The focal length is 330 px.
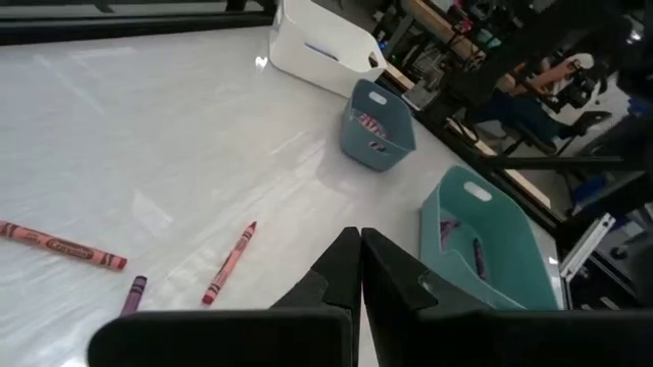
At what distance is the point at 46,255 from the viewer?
0.748 feet

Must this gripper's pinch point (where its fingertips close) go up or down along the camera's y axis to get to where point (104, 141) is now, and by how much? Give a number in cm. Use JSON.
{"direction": "up", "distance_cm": 6.2}

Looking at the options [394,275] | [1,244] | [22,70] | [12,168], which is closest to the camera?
[394,275]

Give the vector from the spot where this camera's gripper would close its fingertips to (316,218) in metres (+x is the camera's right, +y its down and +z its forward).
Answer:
(-0.025, 0.019, 0.279)

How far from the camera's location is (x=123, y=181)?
0.29 m

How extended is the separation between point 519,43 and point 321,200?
16.84 inches

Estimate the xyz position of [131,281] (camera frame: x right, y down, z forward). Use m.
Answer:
(-0.148, 0.071, 0.244)

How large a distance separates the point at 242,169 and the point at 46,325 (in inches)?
8.50

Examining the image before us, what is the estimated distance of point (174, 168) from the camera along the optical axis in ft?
1.08

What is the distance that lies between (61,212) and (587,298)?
1143 millimetres

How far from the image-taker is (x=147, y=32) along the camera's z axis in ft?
1.47

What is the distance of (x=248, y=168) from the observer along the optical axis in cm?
38.2

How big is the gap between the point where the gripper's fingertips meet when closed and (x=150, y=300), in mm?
207

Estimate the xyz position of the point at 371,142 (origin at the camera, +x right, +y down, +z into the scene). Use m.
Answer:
(0.060, -0.063, 0.475)

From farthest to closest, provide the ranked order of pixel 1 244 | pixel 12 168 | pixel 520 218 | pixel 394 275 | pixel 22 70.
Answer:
pixel 520 218 → pixel 22 70 → pixel 12 168 → pixel 1 244 → pixel 394 275

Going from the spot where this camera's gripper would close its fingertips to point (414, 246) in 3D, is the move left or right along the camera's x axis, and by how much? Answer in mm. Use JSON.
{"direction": "right", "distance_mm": 105}

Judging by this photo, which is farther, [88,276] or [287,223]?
[287,223]

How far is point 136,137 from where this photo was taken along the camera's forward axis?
32.9cm

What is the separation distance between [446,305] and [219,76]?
479 millimetres

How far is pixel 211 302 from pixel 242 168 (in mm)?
159

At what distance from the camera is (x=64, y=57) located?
347mm

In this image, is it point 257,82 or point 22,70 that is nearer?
point 22,70

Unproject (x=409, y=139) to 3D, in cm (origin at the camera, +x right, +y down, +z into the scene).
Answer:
(12.9, -7.6, 53.4)

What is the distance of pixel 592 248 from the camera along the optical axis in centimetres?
62.7

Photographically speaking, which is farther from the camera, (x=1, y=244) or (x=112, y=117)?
(x=112, y=117)

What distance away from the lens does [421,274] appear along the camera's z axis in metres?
0.07

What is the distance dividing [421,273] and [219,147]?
1.134 feet
